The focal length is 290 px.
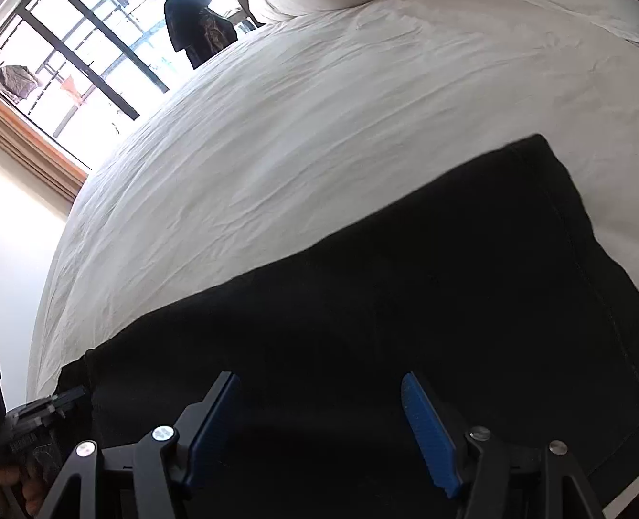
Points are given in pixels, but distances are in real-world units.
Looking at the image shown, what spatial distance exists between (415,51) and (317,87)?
124 millimetres

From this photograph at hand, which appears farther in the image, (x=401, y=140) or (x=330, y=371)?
(x=401, y=140)

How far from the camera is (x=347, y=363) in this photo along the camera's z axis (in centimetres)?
13.3

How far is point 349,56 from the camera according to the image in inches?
12.71

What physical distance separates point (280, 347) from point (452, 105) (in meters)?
0.207

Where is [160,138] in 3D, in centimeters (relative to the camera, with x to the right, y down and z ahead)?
(-33.0, -26.5, 51.8)

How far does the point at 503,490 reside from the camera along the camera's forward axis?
4.0 cm

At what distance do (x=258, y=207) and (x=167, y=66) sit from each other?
2689 millimetres

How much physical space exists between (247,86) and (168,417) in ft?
1.567

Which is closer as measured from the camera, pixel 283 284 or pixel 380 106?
pixel 283 284

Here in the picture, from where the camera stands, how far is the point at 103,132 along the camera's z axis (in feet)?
6.604

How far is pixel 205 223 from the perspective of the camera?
0.226 m

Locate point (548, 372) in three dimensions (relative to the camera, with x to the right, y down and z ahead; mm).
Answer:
(98, 45, 91)

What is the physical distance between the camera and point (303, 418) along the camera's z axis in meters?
0.128

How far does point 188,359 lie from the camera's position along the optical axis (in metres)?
0.161

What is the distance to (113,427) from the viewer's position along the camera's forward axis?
15.0 centimetres

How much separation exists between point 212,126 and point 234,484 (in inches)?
16.23

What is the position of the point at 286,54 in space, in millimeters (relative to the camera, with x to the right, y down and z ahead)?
(-61, -395, 460)

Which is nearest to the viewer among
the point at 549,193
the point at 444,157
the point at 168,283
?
the point at 549,193

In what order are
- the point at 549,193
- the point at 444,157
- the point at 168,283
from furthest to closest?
the point at 168,283 > the point at 444,157 > the point at 549,193

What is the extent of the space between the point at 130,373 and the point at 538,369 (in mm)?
251

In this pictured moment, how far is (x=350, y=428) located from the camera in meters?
0.119

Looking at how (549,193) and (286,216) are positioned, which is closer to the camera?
(549,193)
